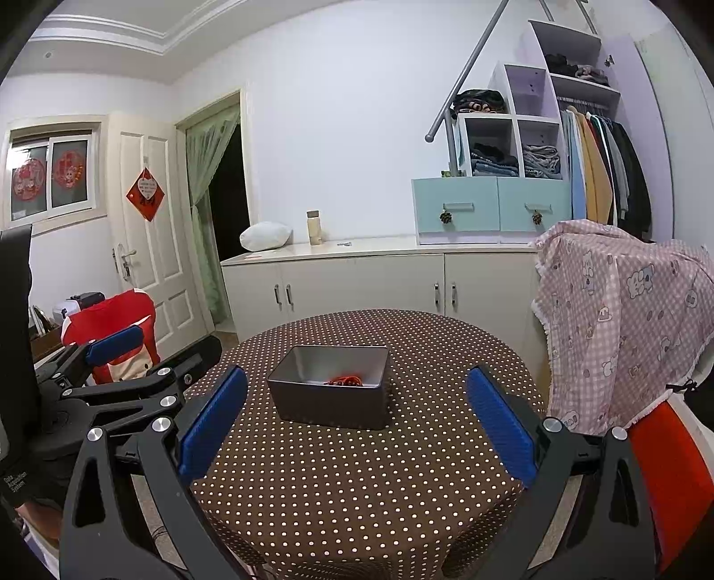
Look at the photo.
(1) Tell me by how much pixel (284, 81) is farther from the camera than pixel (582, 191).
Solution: It's 2.0 ft farther away.
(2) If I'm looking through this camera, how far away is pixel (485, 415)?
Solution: Somewhere near 0.3 ft.
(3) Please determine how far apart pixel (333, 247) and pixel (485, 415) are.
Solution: Just about 4.3 ft.
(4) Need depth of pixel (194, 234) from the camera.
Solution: Depth: 7.1 ft.
